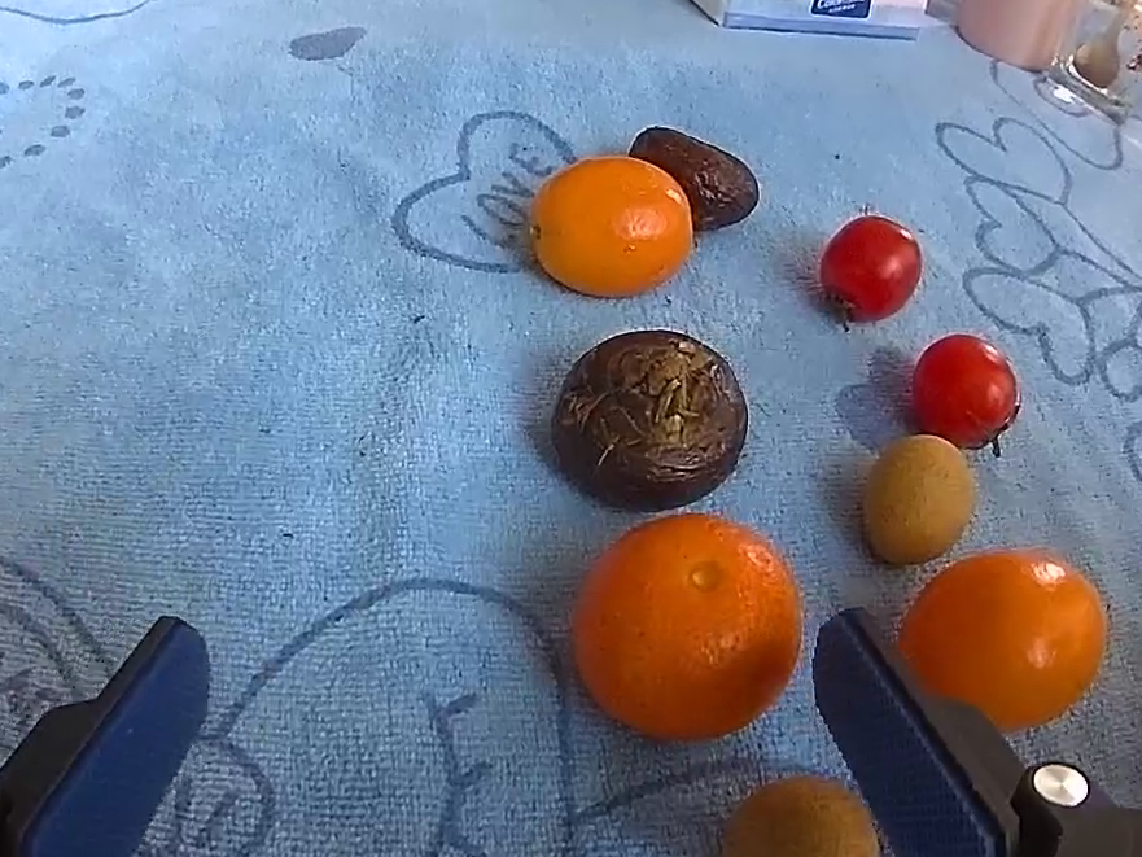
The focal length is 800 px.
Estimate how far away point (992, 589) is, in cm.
11.8
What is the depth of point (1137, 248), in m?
0.24
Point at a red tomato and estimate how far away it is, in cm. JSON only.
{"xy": [961, 393], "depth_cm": 16.6}
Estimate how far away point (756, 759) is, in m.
0.13
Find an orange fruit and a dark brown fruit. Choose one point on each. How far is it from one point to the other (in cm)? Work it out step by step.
Orange fruit: at (687, 616), depth ≈ 11.7 cm
Dark brown fruit: at (651, 416), depth ≈ 15.4 cm
Difference in the image plane ≈ 3.0 cm
Depth difference = 15.4 - 11.7 = 3.7 cm
Straight-line distance = √(difference in the image plane² + depth difference²) = √(3.0² + 3.7²) = 4.8 cm
